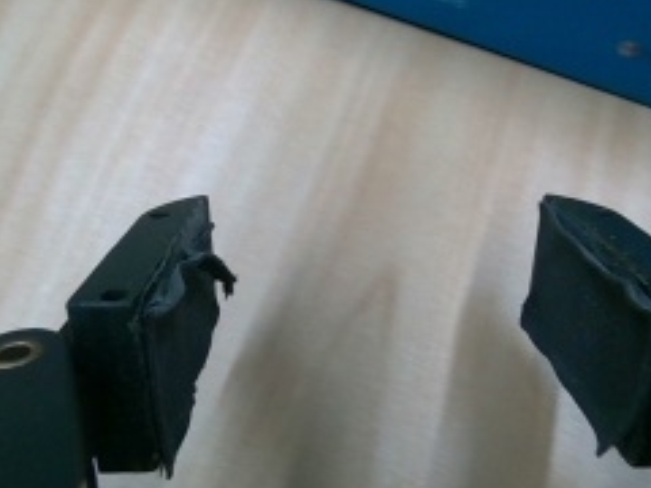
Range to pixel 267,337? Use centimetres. 11.4
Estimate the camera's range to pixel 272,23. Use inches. 5.8
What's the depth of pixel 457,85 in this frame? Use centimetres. 13.7
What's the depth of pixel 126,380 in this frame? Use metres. 0.071
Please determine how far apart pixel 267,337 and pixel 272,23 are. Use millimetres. 81
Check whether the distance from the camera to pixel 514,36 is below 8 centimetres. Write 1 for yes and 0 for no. 0
